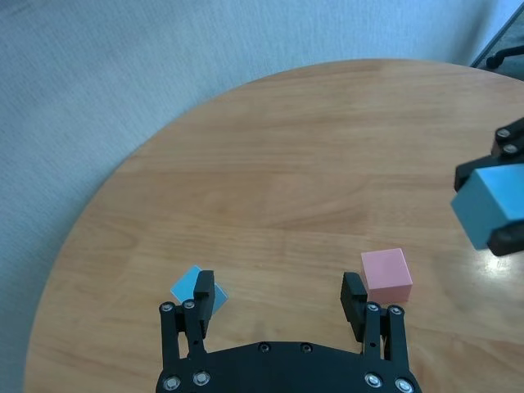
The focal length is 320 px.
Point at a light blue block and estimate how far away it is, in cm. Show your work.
Location: (488, 202)
Edge pixels: (473, 171), (511, 222)
Apparent size = √((511 - 473)² + (222 - 171)²) = 64 px
Real size ≈ 2.9 cm
Distance = focal length × real size / apparent size = 320 × 2.9 / 64 = 14.5 cm
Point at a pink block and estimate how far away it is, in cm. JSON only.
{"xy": [388, 282], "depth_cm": 22.4}
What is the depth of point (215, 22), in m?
0.490
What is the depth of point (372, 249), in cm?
28.1
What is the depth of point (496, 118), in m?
0.336
